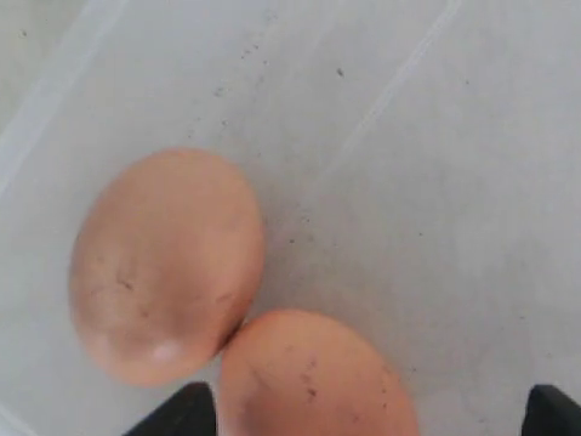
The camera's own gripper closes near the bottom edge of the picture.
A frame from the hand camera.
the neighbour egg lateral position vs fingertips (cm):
left 4.5
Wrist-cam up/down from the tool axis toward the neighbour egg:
up
